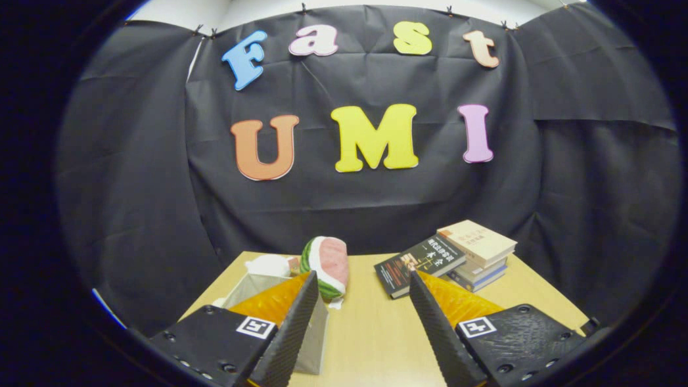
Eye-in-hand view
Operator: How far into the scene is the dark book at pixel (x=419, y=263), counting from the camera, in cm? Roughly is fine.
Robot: 60
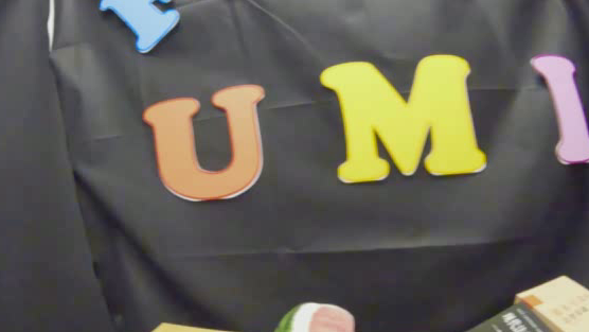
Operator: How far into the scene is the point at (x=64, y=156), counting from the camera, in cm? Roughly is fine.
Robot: 87
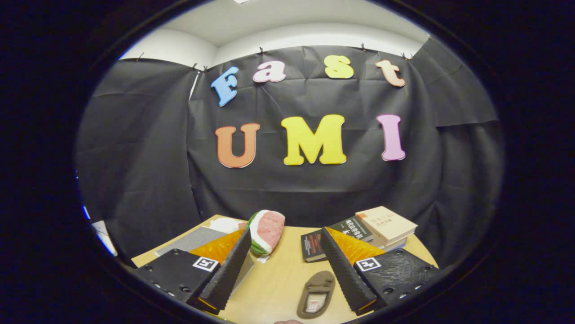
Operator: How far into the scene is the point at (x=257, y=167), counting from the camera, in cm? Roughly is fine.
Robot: 88
